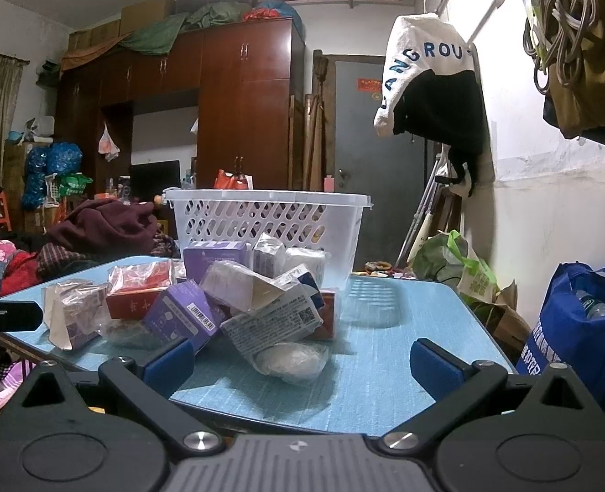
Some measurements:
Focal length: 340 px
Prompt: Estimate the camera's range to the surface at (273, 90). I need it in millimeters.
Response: roughly 2458 millimeters

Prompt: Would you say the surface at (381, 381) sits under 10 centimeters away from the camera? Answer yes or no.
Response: no

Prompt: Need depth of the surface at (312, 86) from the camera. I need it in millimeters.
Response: roughly 2898 millimeters

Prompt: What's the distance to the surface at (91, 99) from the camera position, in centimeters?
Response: roughly 274.3 centimeters

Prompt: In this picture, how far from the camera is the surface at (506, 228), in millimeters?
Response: roughly 1044 millimeters

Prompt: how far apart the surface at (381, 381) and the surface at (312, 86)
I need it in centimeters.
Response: roughly 309.7 centimeters

